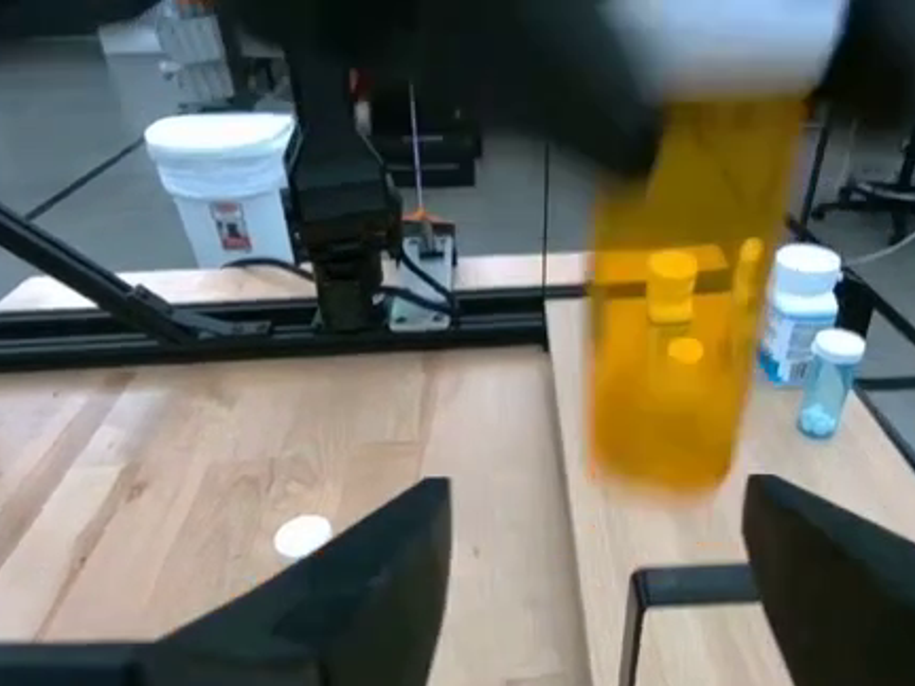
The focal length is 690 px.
**Question:** I'm teleoperating. How do I nudge the gripper in its own frame to get to the bottle located at (685, 297)?
**Answer:** 0.8 centimetres right, 3.6 centimetres up and 1.4 centimetres back

